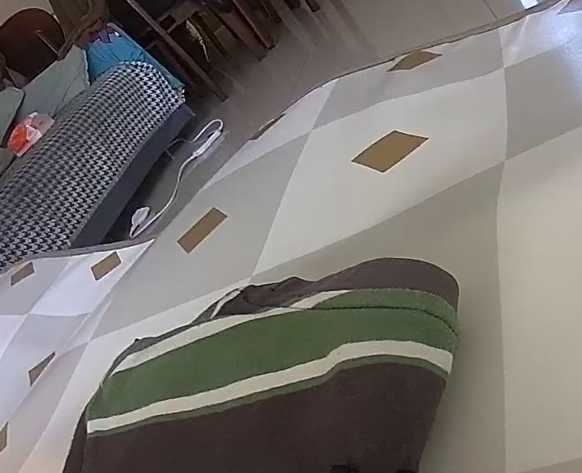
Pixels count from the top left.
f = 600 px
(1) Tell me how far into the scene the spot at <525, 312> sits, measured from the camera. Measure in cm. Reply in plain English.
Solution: It's about 18.5cm away.
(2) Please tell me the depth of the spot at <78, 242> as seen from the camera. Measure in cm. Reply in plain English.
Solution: Roughly 148.4cm.
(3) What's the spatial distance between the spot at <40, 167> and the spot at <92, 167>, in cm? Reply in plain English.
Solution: 17.5cm
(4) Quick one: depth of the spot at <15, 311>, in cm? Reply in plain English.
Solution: It's roughly 79.8cm from the lens.
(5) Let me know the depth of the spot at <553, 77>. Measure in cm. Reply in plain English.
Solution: 37.3cm from the camera.
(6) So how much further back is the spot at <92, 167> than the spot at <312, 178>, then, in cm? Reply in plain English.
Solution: The spot at <92, 167> sits 120.5cm further back.
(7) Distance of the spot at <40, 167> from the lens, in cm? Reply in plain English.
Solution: 150.9cm or so.
